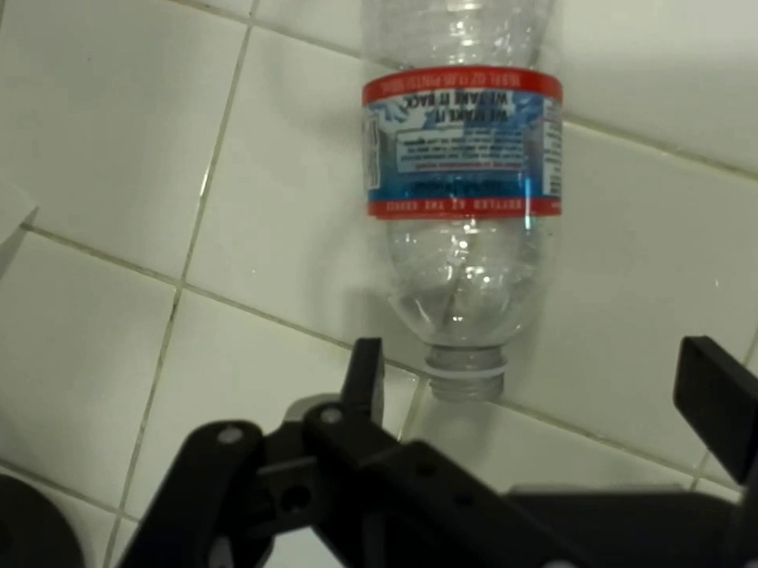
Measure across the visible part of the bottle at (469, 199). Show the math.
Real size: about 5.8 cm
Edges: (368, 201), (560, 199)
Size in the image = sqrt((560 - 368)^2 + (201 - 199)^2) = 192 px
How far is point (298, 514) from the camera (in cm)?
11.5
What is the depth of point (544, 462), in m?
0.227
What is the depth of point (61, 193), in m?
0.250
